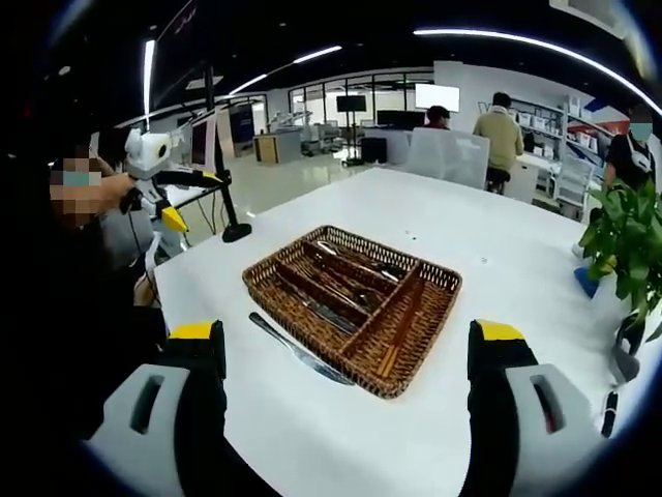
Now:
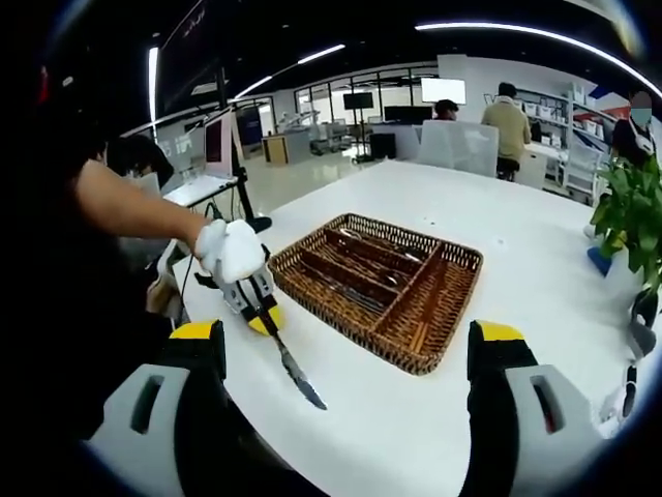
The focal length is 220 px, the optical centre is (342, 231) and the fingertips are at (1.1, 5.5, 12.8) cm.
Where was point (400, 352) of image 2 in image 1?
[366, 377]
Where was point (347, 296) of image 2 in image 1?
[319, 314]
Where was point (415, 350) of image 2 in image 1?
[383, 374]
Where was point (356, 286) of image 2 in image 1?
[329, 303]
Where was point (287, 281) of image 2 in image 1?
[259, 295]
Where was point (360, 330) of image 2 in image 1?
[328, 352]
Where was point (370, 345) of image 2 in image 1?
[338, 366]
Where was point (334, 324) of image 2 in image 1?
[304, 342]
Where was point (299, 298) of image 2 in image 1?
[272, 313]
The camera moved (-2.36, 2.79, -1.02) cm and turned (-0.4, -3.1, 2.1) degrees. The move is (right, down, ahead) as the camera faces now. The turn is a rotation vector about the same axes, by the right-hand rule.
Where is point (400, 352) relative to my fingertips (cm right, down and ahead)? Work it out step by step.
In image 1: (366, 377)
Lens distortion: too large to triangulate
Depth ≈ 23.6 cm
Right of the camera ≈ 7.3 cm
Down from the camera ≈ 15.1 cm
Offset = (right, down, depth) - fingertips = (7.3, 15.1, 23.6) - (1.1, 5.5, 12.8) = (6.2, 9.6, 10.8) cm
Would the fingertips close on that exact spot? no
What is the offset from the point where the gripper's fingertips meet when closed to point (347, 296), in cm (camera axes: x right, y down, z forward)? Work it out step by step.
In image 1: (319, 314)
Lens distortion: too large to triangulate
Depth ≈ 37.7 cm
Right of the camera ≈ 0.8 cm
Down from the camera ≈ 11.6 cm
Offset = (right, down, depth) - fingertips = (0.8, 11.6, 37.7) - (1.1, 5.5, 12.8) = (-0.3, 6.1, 24.9) cm
Would the fingertips close on that exact spot? no
